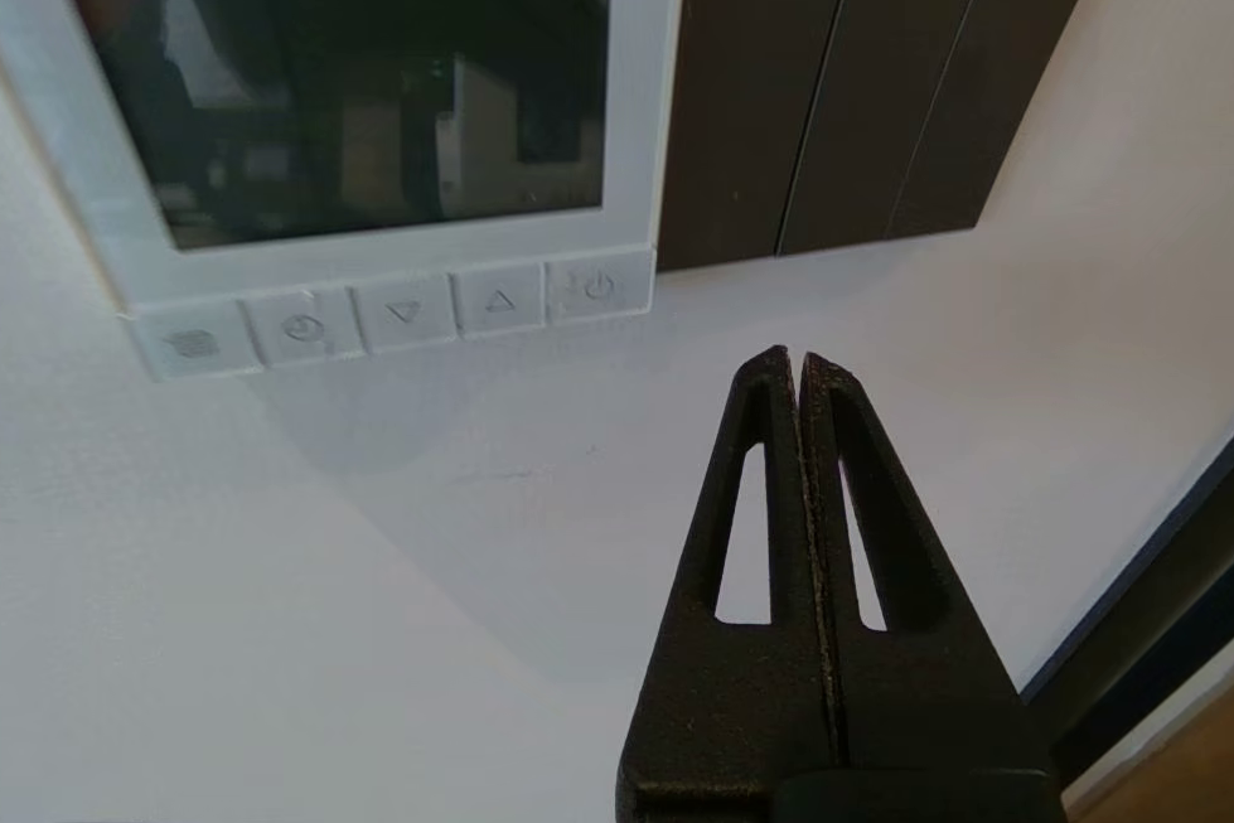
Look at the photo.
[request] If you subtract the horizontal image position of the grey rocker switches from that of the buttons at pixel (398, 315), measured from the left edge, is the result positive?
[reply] No.
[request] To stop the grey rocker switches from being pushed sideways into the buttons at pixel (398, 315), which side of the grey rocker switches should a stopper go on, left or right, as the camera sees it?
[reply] Left.
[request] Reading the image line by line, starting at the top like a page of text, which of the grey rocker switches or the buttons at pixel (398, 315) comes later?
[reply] The buttons.
